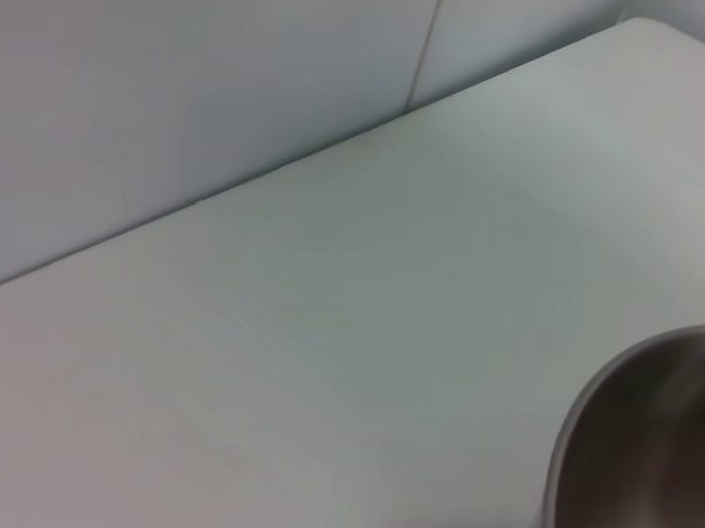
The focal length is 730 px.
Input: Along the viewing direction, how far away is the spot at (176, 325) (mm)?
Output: About 324 millimeters
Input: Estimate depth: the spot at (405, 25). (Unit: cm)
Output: About 43.9 centimeters
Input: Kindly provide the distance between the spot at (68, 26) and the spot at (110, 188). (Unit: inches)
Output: About 3.4 inches
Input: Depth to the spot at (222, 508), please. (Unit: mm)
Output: About 268 millimeters
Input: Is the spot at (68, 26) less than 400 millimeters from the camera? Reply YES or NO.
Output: YES
